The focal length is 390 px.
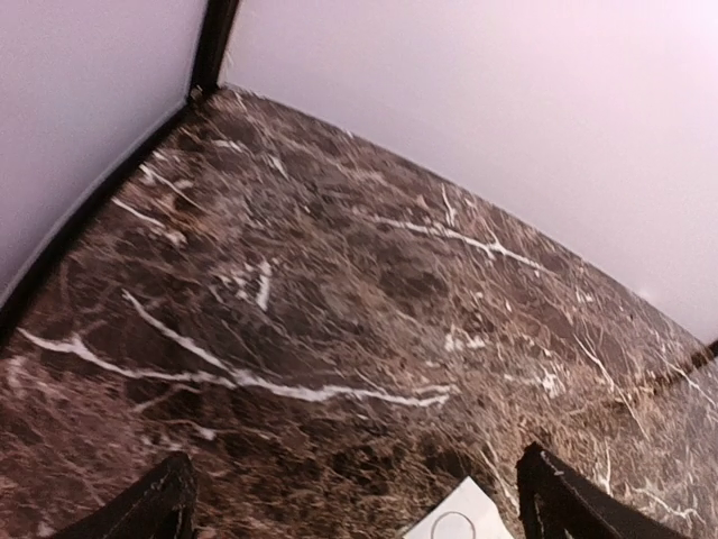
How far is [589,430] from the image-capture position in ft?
0.973

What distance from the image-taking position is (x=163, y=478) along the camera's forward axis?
76 millimetres

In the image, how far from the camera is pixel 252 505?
0.554 feet

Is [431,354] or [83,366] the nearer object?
[83,366]

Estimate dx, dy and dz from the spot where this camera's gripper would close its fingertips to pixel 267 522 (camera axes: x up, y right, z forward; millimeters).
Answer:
(-75, -44, 74)

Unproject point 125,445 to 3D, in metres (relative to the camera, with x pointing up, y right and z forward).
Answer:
(-0.089, -0.114, 0.159)

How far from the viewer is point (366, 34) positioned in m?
0.370

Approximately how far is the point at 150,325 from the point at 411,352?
177mm

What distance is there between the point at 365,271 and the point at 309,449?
148 millimetres

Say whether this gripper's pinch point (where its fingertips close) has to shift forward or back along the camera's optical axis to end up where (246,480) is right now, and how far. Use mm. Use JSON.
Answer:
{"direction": "forward", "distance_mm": 84}

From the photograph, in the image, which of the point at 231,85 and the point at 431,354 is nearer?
the point at 431,354

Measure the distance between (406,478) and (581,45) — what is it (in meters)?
0.459

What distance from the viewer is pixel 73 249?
0.208 meters

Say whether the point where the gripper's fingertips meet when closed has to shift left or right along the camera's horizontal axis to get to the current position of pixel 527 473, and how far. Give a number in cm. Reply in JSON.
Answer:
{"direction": "right", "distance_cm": 4.6}

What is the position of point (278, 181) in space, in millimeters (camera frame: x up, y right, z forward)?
(79, -62, 329)

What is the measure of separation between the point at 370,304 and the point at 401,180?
7.09 inches

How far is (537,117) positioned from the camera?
0.401m

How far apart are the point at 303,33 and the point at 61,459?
44.3cm

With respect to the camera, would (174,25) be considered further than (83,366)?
Yes

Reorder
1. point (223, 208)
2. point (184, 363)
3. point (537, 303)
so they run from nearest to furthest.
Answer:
point (184, 363) → point (223, 208) → point (537, 303)

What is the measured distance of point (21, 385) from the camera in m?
0.148

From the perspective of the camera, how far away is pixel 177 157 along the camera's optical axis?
0.976 ft

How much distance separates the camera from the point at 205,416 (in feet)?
0.619

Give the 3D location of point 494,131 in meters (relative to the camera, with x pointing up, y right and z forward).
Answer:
(0.169, 0.177, 0.427)

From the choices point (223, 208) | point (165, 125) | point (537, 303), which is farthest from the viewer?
point (537, 303)

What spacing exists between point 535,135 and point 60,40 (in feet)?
1.587

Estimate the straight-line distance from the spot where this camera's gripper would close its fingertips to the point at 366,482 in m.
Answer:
0.128
